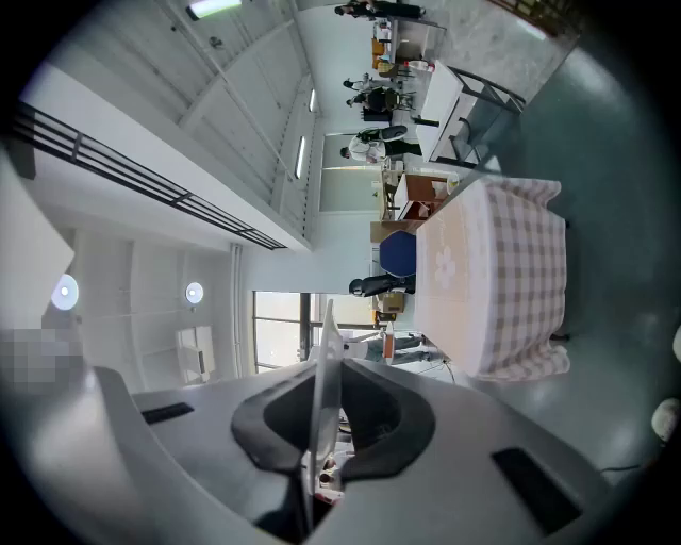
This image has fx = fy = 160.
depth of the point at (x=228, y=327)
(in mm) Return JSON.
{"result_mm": 4086}

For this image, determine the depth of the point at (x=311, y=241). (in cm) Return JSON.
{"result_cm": 447.5}

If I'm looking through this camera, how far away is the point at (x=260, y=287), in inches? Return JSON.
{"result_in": 180.3}

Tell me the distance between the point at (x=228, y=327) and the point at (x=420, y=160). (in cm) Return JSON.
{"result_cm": 634.8}

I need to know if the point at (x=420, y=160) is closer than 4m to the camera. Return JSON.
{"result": true}

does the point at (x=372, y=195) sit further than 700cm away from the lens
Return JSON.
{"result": false}

